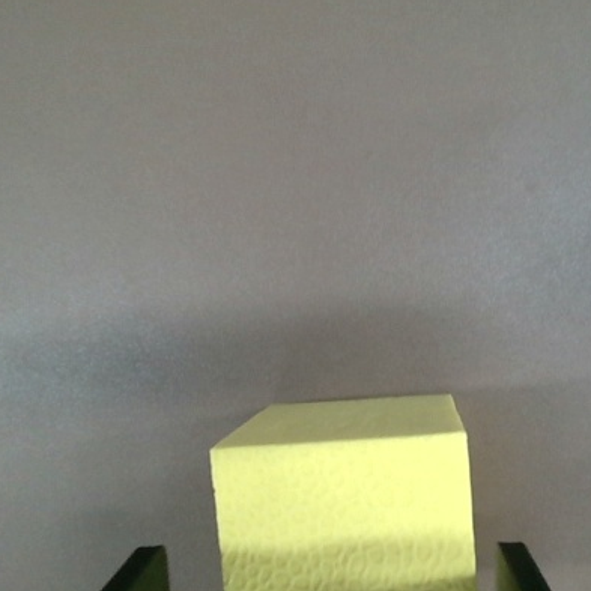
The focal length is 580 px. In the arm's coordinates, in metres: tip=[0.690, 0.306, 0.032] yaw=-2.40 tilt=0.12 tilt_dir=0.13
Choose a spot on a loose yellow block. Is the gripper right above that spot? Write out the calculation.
Loose yellow block: at (346, 578)
Going straight down, the gripper lands at: (332, 557)
Error right in the picture ~ 0.008 m
Error up in the picture ~ 0.007 m (measured parallel to the ground, though from here the point appears below the landing spot)
Picture right, in the arm's axes = (cos(yaw), sin(yaw)) = (cos(-2.40), sin(-2.40)) = (-0.737, -0.675)
Picture up, in the arm's axes = (-sin(yaw), cos(yaw)) = (0.675, -0.737)
Move = error right * picture right + error up * picture up = 0.008 * (-0.737, -0.675) + 0.007 * (0.675, -0.737) = (-0.001, -0.011) m
Target = tip + move = (0.690, 0.306) + (-0.001, -0.011) = (0.689, 0.295) m
Length of the move = sqrt((-0.001)**2 + (-0.011)**2) = 0.011 m
Lined up (within 0.02 m)? 0.011 < 0.02, so yes
